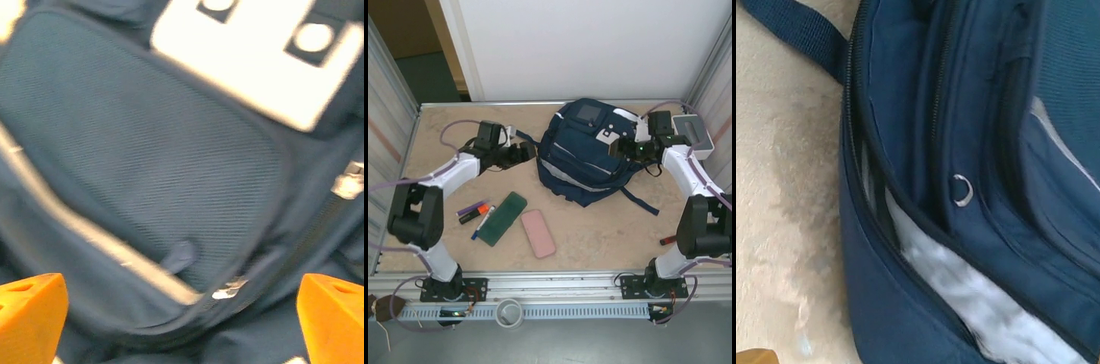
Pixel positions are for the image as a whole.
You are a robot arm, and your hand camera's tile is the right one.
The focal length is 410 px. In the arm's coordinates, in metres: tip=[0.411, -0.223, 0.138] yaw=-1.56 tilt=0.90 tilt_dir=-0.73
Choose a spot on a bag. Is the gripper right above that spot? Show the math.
Bag: pixel (1039, 175)
Going straight down, the gripper lands at: (765, 321)
Offset right in the image ≈ 0.080 m
Offset up in the image ≈ 0.063 m
Image right, in the arm's axes = (cos(yaw), sin(yaw)) = (cos(-1.56), sin(-1.56)) = (0.011, -1.000)
Image up, in the arm's axes = (-sin(yaw), cos(yaw)) = (1.000, 0.011)
Move = offset right × image right + offset up × image up = 0.080 × (0.011, -1.000) + 0.063 × (1.000, 0.011) = (0.064, -0.079) m
New position = tip + move = (0.411, -0.223) + (0.064, -0.079) = (0.475, -0.302) m
Length of the move = √(0.064² + (-0.079)²) = 0.102 m
Lined up (within 0.02 m)? 0.102 ≥ 0.02, so no
